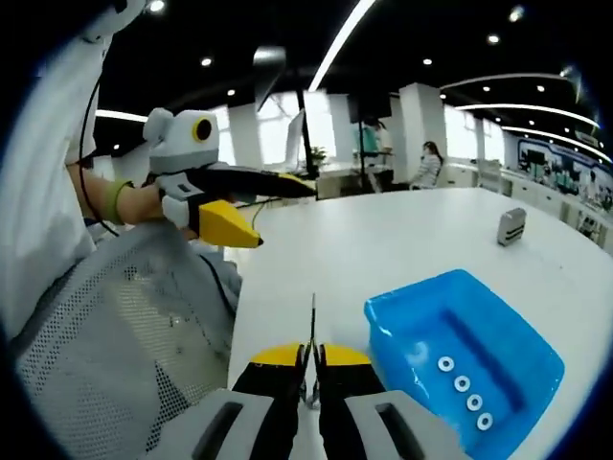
The camera's distance to the spot at pixel column 464, row 333 comes out to 0.14m.
The scene depth at the spot at pixel column 386, row 259 is 0.31m.
The distance of the spot at pixel column 282, row 106 from the spot at pixel column 417, row 182 is about 3.23m.
